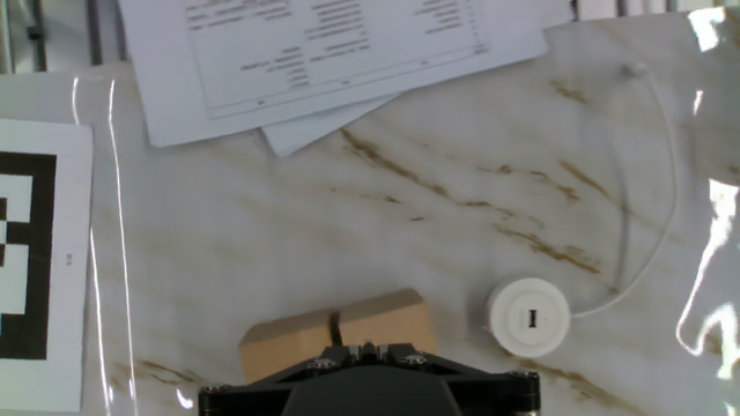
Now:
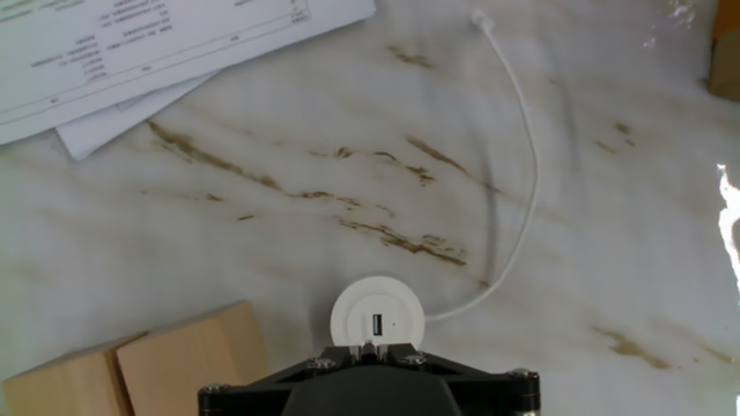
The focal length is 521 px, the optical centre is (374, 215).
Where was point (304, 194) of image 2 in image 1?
[468, 203]
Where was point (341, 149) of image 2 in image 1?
[503, 166]
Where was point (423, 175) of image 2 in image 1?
[571, 194]
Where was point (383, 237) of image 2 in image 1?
[532, 244]
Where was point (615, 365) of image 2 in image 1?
[710, 364]
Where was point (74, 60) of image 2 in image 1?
[280, 68]
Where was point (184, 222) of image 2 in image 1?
[366, 218]
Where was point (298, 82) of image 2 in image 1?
[473, 106]
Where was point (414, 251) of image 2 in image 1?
[557, 258]
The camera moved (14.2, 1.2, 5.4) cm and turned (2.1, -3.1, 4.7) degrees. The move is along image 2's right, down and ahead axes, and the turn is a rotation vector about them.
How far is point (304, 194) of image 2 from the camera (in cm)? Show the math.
Match in image 1: (468, 203)
Lens distortion: small
Without the rotation = (468, 203) rotated by (-2.1, 3.1, -4.7) degrees = (497, 213)
Shift in x = 497 - 304 = 193 px
Pixels from centre = 497 - 374 = 123 px
Depth = (focal length × move right - pixels from centre × move ahead) / shift = (521 × 14.2 - 123 × 5.4) / 193 = (7398.2 - 664.2) / 193 = 6734 / 193 = 34.9 cm
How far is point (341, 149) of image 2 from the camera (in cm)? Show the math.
Match in image 1: (503, 166)
Lens distortion: small
Without the rotation = (503, 166) rotated by (-2.1, 3.1, -4.7) degrees = (529, 173)
Shift in x = 529 - 341 = 188 px
Pixels from centre = 529 - 374 = 155 px
Depth = (focal length × move right - pixels from centre × move ahead) / shift = (521 × 14.2 - 155 × 5.4) / 188 = (7398.2 - 837) / 188 = 6561.2 / 188 = 34.9 cm
